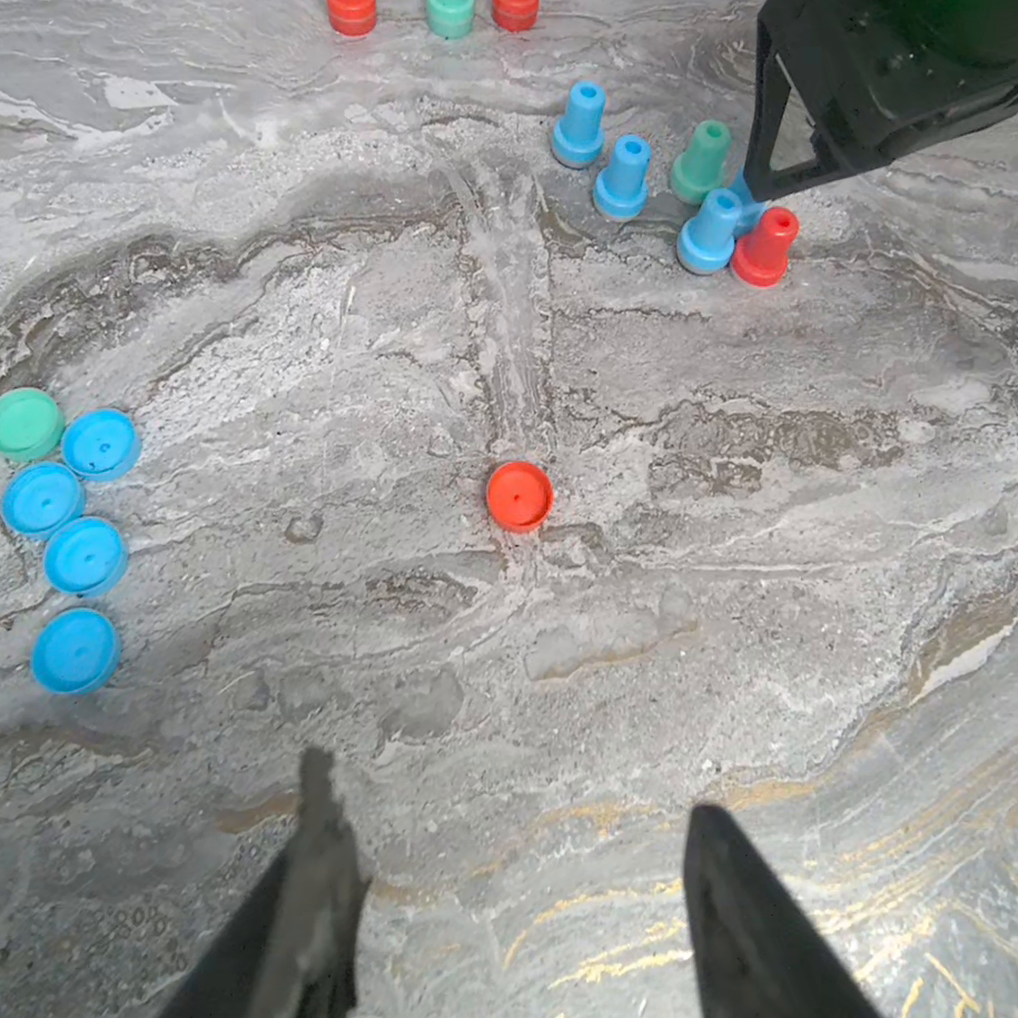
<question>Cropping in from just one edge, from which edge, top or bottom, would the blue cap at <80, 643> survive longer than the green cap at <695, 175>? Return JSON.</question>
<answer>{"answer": "top"}</answer>
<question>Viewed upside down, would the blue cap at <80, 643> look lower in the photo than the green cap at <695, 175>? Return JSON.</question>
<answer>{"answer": "no"}</answer>
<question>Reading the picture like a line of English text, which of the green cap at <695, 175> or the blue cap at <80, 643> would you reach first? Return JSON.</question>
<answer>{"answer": "the blue cap"}</answer>
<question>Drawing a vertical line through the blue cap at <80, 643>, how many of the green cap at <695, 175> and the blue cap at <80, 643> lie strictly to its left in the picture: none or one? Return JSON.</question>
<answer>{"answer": "none"}</answer>
